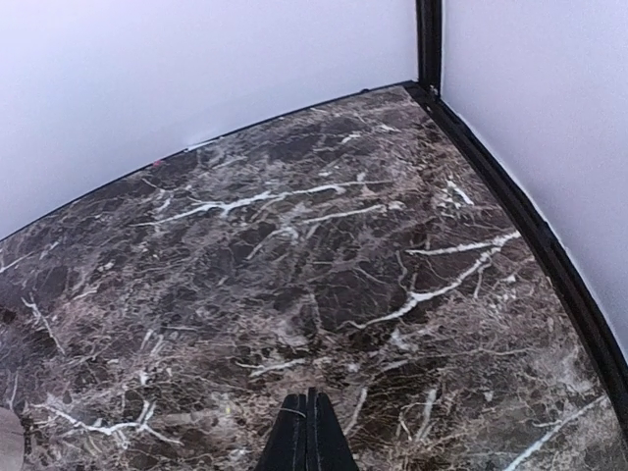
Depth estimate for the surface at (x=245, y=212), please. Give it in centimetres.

37.2 centimetres

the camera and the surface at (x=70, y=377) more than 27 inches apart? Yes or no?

No

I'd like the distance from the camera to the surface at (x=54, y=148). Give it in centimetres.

43.4 centimetres

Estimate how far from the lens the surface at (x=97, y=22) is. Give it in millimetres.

318 millimetres

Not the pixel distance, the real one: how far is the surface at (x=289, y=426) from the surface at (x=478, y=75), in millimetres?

471 millimetres

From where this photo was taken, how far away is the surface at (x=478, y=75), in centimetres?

38.0 centimetres

